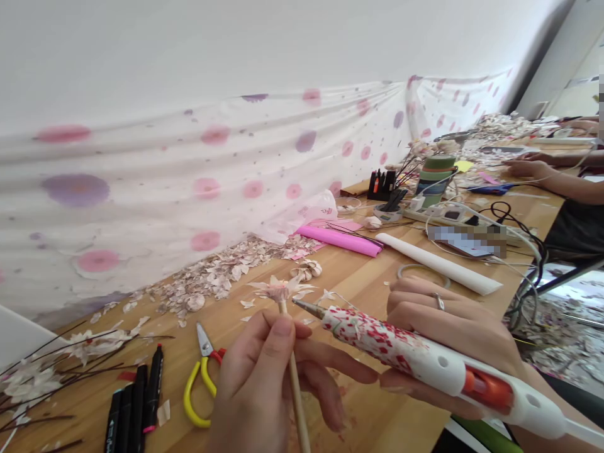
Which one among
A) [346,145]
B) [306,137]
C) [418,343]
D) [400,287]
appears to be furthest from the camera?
[346,145]

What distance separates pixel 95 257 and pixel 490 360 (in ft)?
2.033

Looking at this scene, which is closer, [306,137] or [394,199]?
[306,137]

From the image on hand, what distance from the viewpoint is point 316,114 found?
636 mm

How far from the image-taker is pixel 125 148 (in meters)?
0.336

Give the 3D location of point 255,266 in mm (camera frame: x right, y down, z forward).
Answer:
(-132, 152, 545)

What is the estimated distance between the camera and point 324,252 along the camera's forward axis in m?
0.585

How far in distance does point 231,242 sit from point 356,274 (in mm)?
396

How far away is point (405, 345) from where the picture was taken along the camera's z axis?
11.6 cm

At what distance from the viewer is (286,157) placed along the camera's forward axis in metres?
0.632

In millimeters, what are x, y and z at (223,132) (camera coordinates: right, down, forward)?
(-189, -298, 452)

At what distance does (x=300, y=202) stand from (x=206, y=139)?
0.420 metres

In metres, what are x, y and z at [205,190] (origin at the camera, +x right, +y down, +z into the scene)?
(-0.254, -0.126, 0.487)

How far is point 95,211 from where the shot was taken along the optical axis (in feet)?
1.128

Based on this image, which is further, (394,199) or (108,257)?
(394,199)

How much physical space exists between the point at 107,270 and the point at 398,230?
0.812m

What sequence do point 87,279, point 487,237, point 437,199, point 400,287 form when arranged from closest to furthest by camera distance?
point 400,287 < point 87,279 < point 487,237 < point 437,199

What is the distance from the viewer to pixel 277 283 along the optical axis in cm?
15.4

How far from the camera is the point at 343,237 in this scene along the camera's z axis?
60.5 centimetres

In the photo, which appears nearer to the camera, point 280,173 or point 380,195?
point 280,173

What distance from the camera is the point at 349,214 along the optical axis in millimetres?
790

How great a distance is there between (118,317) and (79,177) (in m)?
0.430

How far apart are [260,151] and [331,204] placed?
1.043ft
